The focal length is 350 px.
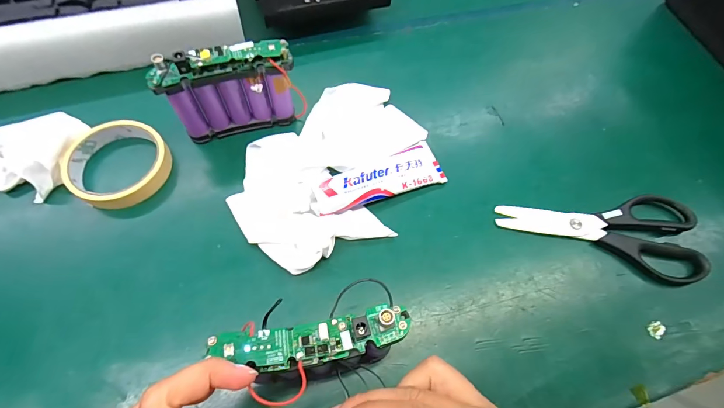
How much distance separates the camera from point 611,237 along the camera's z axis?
0.33 metres

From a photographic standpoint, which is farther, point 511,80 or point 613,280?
point 511,80

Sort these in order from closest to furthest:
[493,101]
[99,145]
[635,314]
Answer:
1. [635,314]
2. [99,145]
3. [493,101]

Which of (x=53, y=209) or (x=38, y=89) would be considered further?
(x=38, y=89)

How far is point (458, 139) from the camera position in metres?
0.38

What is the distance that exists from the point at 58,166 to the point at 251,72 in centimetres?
19.8

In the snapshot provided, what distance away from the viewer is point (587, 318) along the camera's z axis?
307mm

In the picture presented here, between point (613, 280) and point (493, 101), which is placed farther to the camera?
point (493, 101)

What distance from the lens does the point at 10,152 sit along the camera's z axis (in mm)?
311

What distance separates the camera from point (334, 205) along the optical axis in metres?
0.32

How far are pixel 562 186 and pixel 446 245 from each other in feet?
0.47

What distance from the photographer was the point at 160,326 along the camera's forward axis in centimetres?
28.5

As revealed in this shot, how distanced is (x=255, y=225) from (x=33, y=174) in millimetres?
201

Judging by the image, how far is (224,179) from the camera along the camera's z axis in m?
0.35

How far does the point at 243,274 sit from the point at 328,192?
10.2 cm

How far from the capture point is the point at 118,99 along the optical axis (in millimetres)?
385

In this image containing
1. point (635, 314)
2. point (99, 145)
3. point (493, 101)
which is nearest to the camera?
point (635, 314)

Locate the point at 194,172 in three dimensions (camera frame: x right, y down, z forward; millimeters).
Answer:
(-171, -32, 361)

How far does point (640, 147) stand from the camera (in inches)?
15.48

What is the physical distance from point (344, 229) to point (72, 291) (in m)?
0.23

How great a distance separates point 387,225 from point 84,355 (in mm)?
266

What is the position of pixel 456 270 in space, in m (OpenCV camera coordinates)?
(0.085, 0.060, 0.319)

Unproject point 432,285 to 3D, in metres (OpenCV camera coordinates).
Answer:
(0.062, 0.072, 0.311)
